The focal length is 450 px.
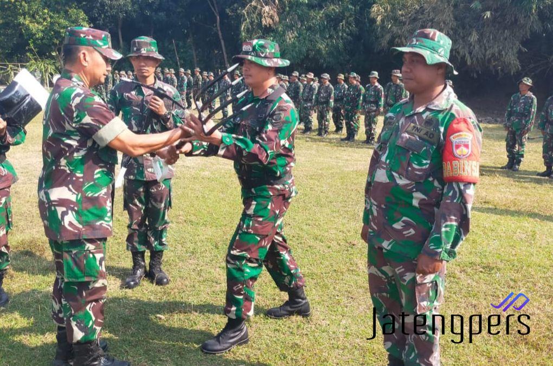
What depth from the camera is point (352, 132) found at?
49.5ft

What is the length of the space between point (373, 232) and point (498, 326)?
1918mm

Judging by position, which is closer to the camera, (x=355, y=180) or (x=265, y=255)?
(x=265, y=255)

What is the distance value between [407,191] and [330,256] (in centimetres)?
287

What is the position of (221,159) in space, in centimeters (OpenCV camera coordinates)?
(-143, -62, 1180)

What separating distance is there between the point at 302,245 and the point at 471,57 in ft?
68.2

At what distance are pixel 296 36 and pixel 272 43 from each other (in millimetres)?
25203

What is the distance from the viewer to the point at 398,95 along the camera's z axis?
14023mm

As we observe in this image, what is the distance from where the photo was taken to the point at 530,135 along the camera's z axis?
17172 mm

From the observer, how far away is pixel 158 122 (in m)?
4.68

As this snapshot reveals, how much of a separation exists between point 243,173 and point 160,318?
1.58 m

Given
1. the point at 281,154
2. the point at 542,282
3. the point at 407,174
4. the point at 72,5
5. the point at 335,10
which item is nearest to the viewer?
the point at 407,174

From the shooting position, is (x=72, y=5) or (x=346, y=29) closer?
(x=346, y=29)

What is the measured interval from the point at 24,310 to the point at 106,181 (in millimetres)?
1947

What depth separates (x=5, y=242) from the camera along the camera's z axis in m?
4.33

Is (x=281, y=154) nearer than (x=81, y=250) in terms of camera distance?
No

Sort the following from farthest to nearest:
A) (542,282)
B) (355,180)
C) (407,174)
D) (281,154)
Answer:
(355,180)
(542,282)
(281,154)
(407,174)

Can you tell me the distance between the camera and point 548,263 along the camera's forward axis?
5.27 m

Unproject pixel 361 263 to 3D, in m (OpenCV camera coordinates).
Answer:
(1.00, 0.94, 5.28)

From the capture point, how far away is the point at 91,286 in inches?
121

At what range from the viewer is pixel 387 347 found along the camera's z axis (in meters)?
3.03

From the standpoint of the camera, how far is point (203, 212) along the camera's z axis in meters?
7.10

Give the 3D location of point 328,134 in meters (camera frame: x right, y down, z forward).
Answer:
(1.92, -1.81, 16.78)
